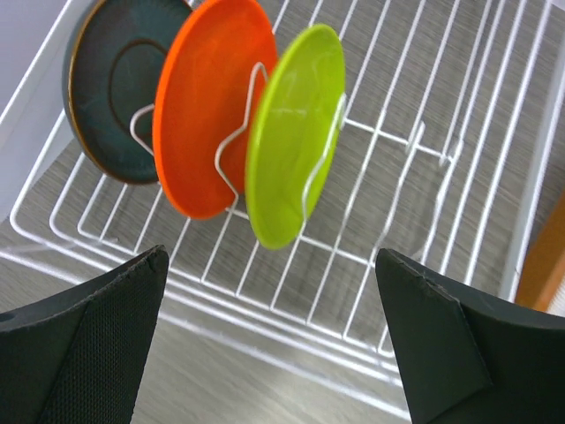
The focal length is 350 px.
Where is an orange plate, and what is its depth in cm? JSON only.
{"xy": [203, 71], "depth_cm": 21.1}
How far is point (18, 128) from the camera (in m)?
0.285
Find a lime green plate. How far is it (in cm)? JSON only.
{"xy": [291, 115], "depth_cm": 20.7}
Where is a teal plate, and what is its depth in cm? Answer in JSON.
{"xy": [110, 88], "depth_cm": 22.2}
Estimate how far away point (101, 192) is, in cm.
30.5
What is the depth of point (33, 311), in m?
0.081
